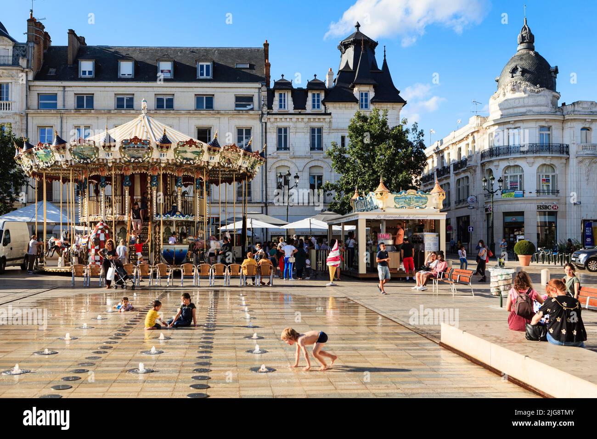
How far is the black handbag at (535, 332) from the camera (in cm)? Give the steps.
Opposite edges: (525, 331), (547, 331)
Physical size ~ 32.3 cm
Apparent size = 547 - 525 = 22 px
Focal length ~ 590 px
Depth = focal length * physical size / apparent size = 590 * 32.3 / 22 = 866.2 cm
